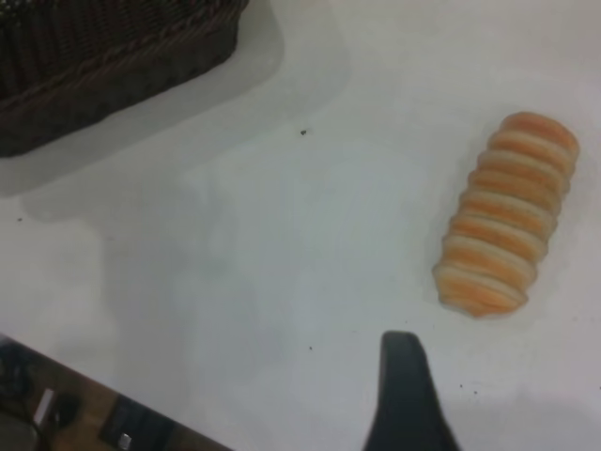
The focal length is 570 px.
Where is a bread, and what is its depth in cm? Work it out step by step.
Pixel: (495, 243)
Edge pixels: (467, 311), (547, 118)
Size in pixels = √((547 − 467)² + (311 − 118)²) = 209 px
True size ≈ 14.5 cm
Distance from the camera = focal length × true size / size in pixels = 570 × 14.5 / 209 = 39.5 cm
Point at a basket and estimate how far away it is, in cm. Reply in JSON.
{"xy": [61, 74], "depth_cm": 43.4}
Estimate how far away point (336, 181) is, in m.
0.455
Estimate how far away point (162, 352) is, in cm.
44.0
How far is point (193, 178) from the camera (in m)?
0.482
